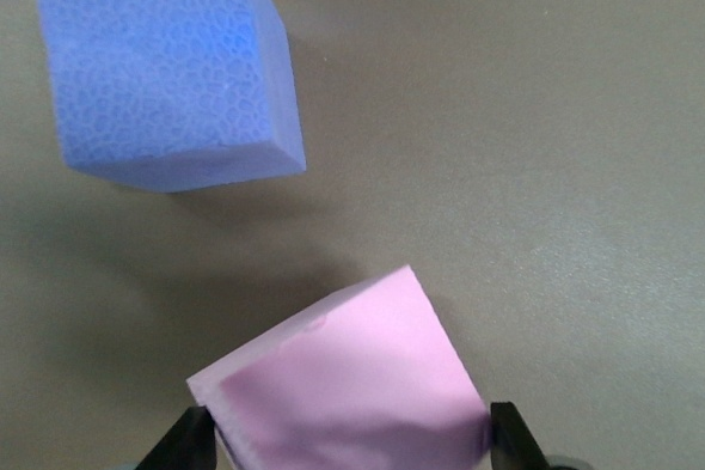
How far is the light blue block @ 173,84 laterally from where the fingertips are? (Unit: inches) Just the number. Count left as positive.
1.8
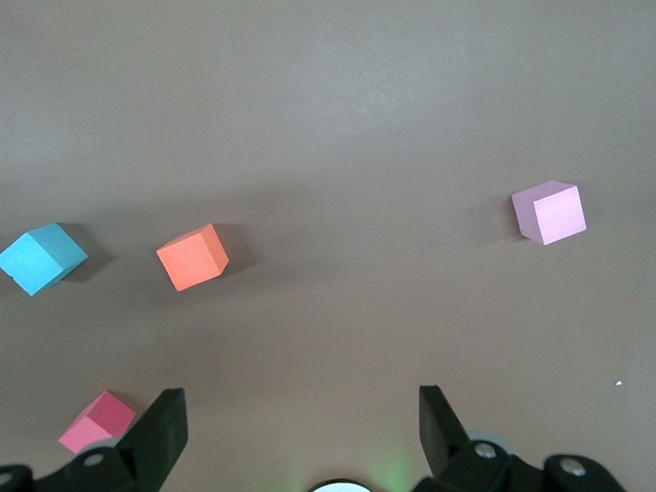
How far is the orange cube laterally from where the fingertips are? (Unit: inches) Just the number. Count left as positive.
6.1
